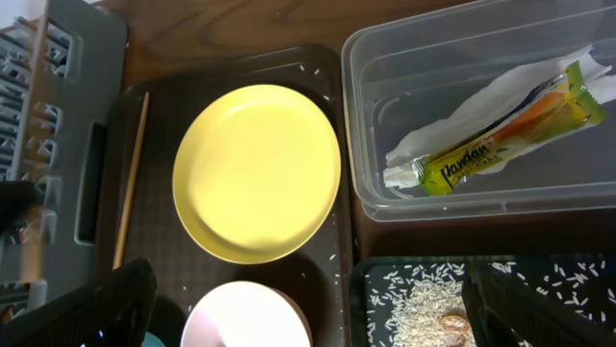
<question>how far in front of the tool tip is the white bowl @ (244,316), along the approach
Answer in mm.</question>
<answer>147</answer>
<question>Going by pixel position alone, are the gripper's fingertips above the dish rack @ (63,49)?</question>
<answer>no</answer>
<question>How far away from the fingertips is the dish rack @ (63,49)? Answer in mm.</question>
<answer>428</answer>
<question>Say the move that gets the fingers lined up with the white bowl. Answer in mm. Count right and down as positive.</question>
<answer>[-60, 184]</answer>
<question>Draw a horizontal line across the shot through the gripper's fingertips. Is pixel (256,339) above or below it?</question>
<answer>below</answer>
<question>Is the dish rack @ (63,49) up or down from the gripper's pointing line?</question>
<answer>up</answer>
